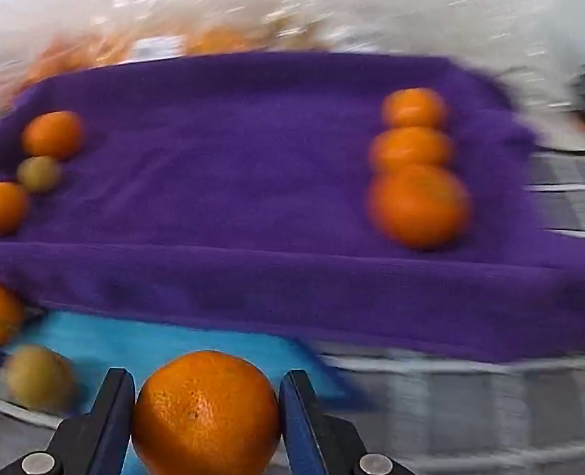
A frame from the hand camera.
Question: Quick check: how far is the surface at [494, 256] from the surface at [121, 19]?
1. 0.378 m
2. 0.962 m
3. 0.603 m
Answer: 1. 0.378 m

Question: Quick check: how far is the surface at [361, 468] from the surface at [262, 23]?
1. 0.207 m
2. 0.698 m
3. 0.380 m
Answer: 3. 0.380 m

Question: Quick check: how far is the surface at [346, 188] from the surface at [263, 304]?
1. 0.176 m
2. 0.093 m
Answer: 2. 0.093 m

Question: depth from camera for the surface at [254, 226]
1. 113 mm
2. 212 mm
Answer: 2. 212 mm

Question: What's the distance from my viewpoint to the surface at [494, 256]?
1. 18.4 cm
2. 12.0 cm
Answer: 1. 18.4 cm

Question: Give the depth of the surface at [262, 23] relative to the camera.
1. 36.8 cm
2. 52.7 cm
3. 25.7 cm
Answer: 1. 36.8 cm

